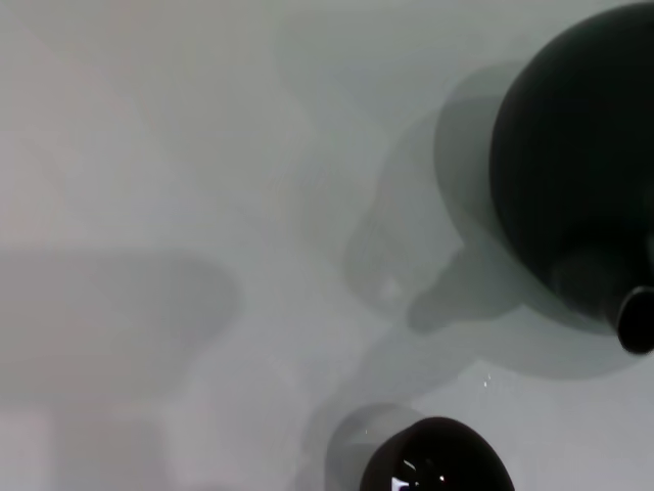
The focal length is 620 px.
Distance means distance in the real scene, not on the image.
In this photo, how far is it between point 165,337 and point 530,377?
0.463 feet

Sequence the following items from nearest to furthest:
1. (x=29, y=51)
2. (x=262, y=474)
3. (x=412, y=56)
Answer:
1. (x=262, y=474)
2. (x=29, y=51)
3. (x=412, y=56)

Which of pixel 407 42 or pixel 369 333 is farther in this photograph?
pixel 407 42

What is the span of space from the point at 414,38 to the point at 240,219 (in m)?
0.131

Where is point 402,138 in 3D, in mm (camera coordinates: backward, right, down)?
(-276, 36, -49)

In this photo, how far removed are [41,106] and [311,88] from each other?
0.110m

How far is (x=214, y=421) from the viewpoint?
21.3 centimetres

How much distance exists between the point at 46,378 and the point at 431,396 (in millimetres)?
134

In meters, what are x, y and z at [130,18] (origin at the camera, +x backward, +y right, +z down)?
(-0.265, -0.080, -0.097)

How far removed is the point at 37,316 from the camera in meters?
0.212

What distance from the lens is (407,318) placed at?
0.243 metres

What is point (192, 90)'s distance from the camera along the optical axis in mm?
260

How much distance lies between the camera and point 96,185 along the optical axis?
0.770ft

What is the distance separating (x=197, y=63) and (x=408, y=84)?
95 mm

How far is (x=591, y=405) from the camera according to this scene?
248 mm

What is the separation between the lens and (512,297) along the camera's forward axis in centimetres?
25.9

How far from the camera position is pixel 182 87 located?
0.850ft

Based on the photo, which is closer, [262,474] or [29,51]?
[262,474]

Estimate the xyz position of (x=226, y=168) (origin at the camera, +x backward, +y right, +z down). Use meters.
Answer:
(-0.250, -0.038, -0.032)

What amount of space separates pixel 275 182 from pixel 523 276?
11.2 cm

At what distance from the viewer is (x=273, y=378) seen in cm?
22.3

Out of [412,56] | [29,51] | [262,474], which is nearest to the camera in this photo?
[262,474]

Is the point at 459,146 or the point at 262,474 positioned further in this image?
the point at 459,146
